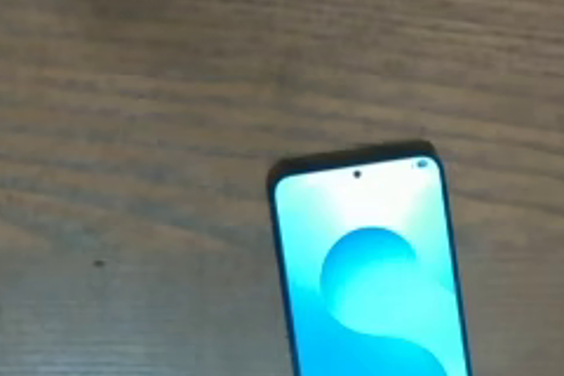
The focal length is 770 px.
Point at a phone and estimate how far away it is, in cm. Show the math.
Pixel: (372, 299)
Opposite edges: (292, 351), (464, 328)
Span in pixels = √((464 - 292)² + (351 - 328)²) = 174 px
Physical span ≈ 7.4 cm
Distance from the camera = focal length · physical span / span in pixels = 770 · 7.4 / 174 = 32.7 cm
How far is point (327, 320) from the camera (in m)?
0.32
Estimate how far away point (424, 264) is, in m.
0.32
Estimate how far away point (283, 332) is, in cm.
32.3
